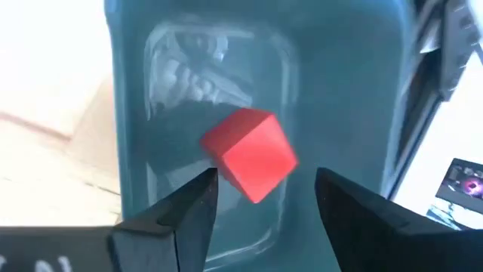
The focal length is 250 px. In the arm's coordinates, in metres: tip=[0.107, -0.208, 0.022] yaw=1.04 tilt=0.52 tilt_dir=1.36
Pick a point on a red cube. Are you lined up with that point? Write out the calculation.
Red cube: at (250, 154)
Spot straight below the gripper: (262, 176)
Error right in the image ≈ -0.006 m
Error up in the image ≈ 0.012 m
Image right, in the arm's axes = (cos(yaw), sin(yaw)) = (cos(1.04), sin(1.04)) = (0.506, 0.862)
Image up, in the arm's axes = (-sin(yaw), cos(yaw)) = (-0.862, 0.506)
Move = error right × image right + error up × image up = -0.006 × (0.506, 0.862) + 0.012 × (-0.862, 0.506) = (-0.013, 0.001) m
New position = tip + move = (0.107, -0.208) + (-0.013, 0.001) = (0.094, -0.207) m
Distance to move = √((-0.013)² + 0.001²) = 0.013 m
Lined up (within 0.02 m)? 0.013 < 0.02, so yes
